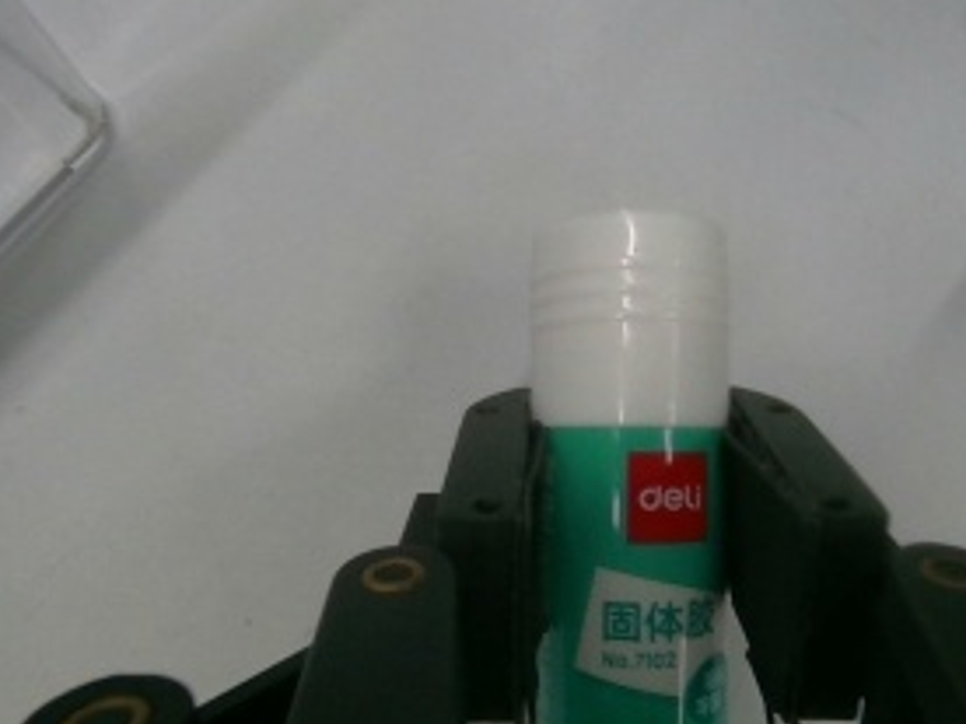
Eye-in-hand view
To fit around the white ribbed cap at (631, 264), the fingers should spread 0.9 inches.
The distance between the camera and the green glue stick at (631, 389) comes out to 3.3 inches.
